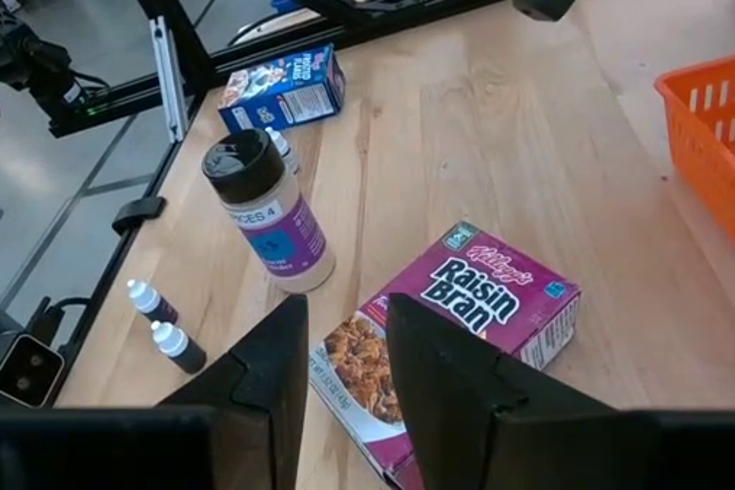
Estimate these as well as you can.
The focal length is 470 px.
**from the fingertips, is the purple box at [497, 276] under 40cm away
(yes/no)**
Yes

